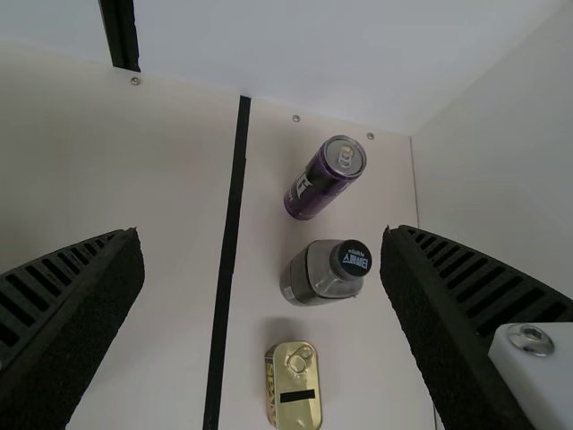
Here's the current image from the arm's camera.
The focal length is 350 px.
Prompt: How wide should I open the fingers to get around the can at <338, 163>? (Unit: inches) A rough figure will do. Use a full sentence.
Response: A gripper closing on the can at <338, 163> needs an opening of about 2 inches.

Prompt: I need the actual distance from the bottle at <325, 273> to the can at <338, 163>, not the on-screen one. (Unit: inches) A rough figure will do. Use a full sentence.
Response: The vector from the bottle at <325, 273> to the can at <338, 163> has a length of 5 inches.

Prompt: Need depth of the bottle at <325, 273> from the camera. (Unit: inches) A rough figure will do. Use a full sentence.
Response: From the lens, the bottle at <325, 273> is about 14 inches away.

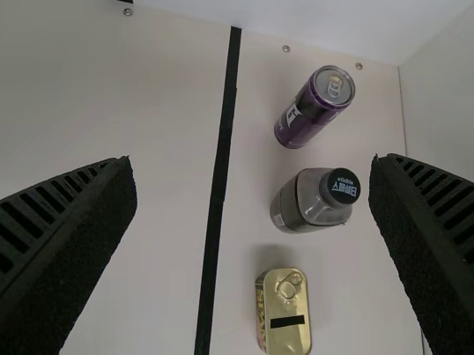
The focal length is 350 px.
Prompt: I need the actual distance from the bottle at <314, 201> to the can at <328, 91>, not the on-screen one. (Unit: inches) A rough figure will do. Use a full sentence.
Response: The vector from the bottle at <314, 201> to the can at <328, 91> has a length of 5 inches.

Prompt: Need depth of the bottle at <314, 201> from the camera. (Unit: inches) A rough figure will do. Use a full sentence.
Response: From the lens, the bottle at <314, 201> is about 14 inches away.

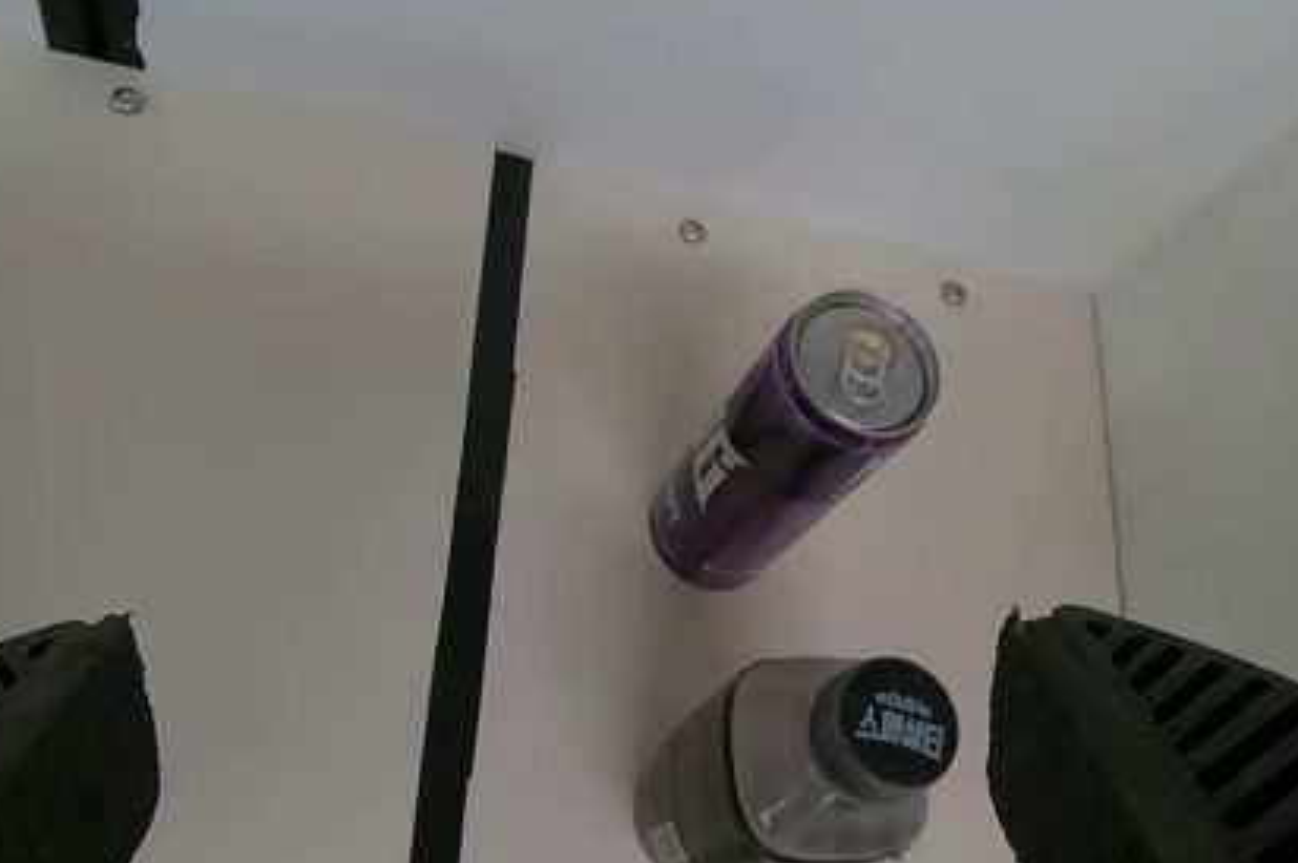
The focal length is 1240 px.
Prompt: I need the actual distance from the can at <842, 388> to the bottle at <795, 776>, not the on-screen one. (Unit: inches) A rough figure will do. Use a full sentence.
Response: The vector from the can at <842, 388> to the bottle at <795, 776> has a length of 5 inches.

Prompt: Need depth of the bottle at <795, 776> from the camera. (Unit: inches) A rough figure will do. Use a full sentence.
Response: From the lens, the bottle at <795, 776> is about 14 inches away.

